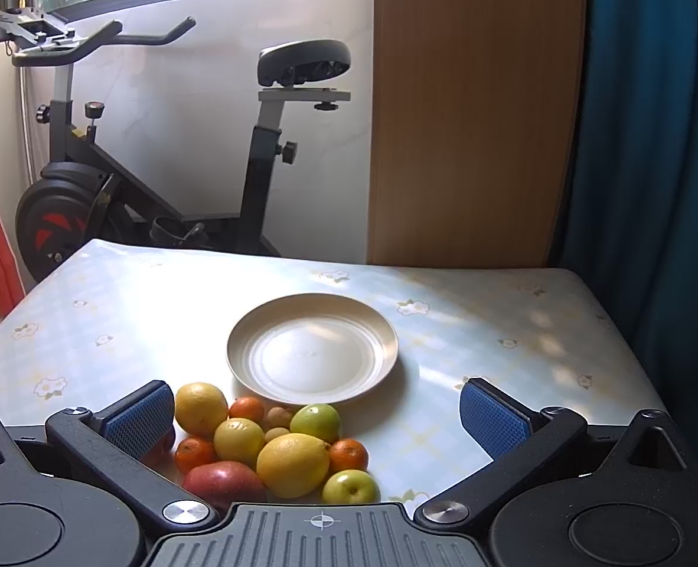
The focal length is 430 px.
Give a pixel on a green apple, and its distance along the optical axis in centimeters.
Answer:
(351, 487), 32.8 centimeters

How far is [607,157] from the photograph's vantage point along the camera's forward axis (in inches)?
23.30

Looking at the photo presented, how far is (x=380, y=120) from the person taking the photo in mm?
613

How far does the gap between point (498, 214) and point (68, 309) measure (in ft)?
2.247

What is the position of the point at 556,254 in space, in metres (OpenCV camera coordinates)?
(0.369, -0.051, 0.729)

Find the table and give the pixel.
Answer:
(131, 316)

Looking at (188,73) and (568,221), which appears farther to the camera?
(188,73)

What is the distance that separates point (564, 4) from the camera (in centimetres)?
50.2

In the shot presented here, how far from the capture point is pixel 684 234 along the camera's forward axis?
46.5cm

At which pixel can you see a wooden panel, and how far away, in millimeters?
(473, 74), 570 millimeters

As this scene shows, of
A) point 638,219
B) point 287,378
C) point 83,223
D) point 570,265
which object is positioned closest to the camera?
point 287,378

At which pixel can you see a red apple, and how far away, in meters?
(224, 482), 0.308 meters

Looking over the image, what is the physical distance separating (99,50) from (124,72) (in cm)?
12.4

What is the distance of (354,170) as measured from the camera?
4.131ft

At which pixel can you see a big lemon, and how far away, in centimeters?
(294,465), 33.7 centimeters

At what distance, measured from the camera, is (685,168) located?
0.448 m

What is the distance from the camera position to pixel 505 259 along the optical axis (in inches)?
28.50

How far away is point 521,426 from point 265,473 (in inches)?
11.40

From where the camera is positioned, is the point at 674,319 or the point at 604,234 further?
the point at 604,234

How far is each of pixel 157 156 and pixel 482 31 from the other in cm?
107.8

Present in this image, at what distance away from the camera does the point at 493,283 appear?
67.3 cm

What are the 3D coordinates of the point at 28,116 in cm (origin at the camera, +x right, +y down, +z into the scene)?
(-107.1, -57.1, 113.5)

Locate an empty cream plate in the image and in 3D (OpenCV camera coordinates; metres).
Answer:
(312,348), at (-0.043, 0.077, 0.524)
